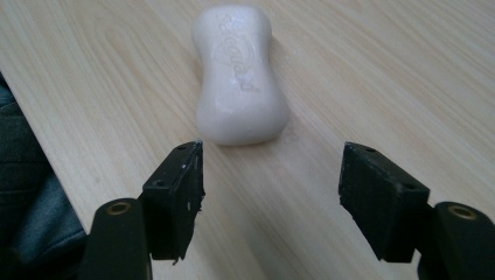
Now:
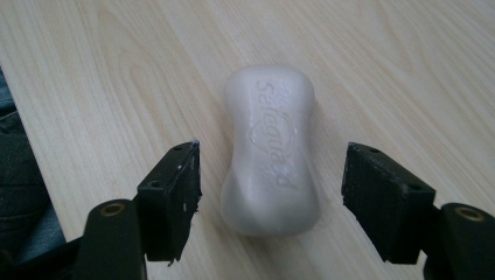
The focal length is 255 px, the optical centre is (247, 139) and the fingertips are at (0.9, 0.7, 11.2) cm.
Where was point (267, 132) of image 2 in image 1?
[229, 51]
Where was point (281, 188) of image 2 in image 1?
[246, 92]
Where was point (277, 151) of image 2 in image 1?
[239, 64]
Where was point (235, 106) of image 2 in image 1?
[199, 39]
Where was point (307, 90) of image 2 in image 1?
[262, 18]
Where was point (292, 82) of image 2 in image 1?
[247, 11]
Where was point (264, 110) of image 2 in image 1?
[224, 35]
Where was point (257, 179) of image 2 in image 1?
[223, 87]
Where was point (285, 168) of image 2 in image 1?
[247, 76]
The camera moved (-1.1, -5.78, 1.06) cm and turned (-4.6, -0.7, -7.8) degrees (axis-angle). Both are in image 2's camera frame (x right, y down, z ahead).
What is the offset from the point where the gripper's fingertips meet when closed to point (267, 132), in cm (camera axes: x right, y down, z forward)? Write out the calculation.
Same point in image 1: (229, 51)
Lens distortion: small
Without the rotation = (229, 51) rotated by (4.6, 0.7, 7.8) degrees = (246, 26)
Shift in y = 26 - 132 = -106 px
Pixels from centre = 26 - 139 = -113 px
Depth = (focal length * move down - pixels from centre * move ahead) / shift = (255 * (-5.78) - (-113) * 1.06) / (-106) = (-1473.9 - (-119.78)) / (-106) = -1354.12 / (-106) = 12.8 cm
Right of the camera = (x - centre x) * depth / focal length = (267 - 247) * 12.8 / 255 = 1.0 cm
Down from the camera = (y - centre y) * depth / focal length = (132 - 139) * 12.8 / 255 = -0.4 cm
Offset = (right, down, depth) - fingertips = (1.0, -0.4, 12.8) - (0.9, 0.7, 11.2) = (0.1, -1.1, 1.6) cm
Between the fingers? no
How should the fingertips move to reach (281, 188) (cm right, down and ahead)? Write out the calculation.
Same point in image 1: (246, 92)
Lens distortion: small
Without the rotation = (246, 92) rotated by (4.6, 0.7, 7.8) degrees = (257, 71)
Shift in y = 71 - 188 = -117 px
Pixels from centre = 71 - 139 = -68 px
Depth = (focal length * move down - pixels from centre * move ahead) / shift = (255 * (-5.78) - (-68) * 1.06) / (-117) = (-1473.9 - (-72.08)) / (-117) = -1401.82 / (-117) = 12.0 cm
Right of the camera = (x - centre x) * depth / focal length = (281 - 247) * 12.0 / 255 = 1.6 cm
Down from the camera = (y - centre y) * depth / focal length = (188 - 139) * 12.0 / 255 = 2.3 cm
Offset = (right, down, depth) - fingertips = (1.6, 2.3, 12.0) - (0.9, 0.7, 11.2) = (0.7, 1.6, 0.8) cm
Between the fingers? maybe
